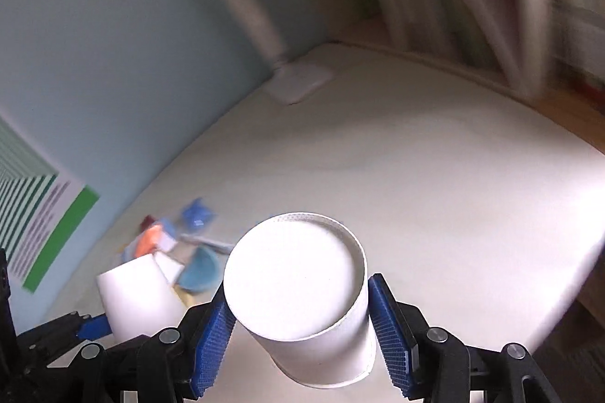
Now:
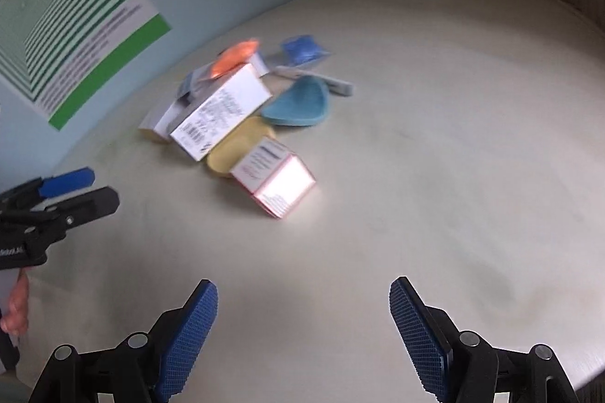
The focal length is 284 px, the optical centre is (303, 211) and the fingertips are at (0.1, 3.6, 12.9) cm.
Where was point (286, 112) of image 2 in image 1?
[195, 279]
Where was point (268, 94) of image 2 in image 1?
[179, 265]
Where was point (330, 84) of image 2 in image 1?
[217, 249]
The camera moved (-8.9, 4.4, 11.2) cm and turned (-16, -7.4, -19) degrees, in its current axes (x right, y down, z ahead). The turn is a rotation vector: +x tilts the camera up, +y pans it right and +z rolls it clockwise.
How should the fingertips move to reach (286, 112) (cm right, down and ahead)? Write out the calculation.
Same point in image 1: (195, 279)
Lens distortion: too large to triangulate
Estimated depth: about 27.0 cm
Right of the camera: about -1.7 cm
Down from the camera: about -9.9 cm
Offset = (right, down, depth) - fingertips = (-1.7, -9.9, 27.0) - (0.1, 3.6, 12.9) = (-1.8, -13.5, 14.1) cm
Between the fingers? no
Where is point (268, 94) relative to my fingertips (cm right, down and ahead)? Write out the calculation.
Same point in image 1: (179, 265)
Lens distortion: too large to triangulate
Estimated depth: about 29.3 cm
Right of the camera: about -3.9 cm
Down from the camera: about -13.0 cm
Offset = (right, down, depth) - fingertips = (-3.9, -13.0, 29.3) - (0.1, 3.6, 12.9) = (-4.0, -16.6, 16.4) cm
Between the fingers? no
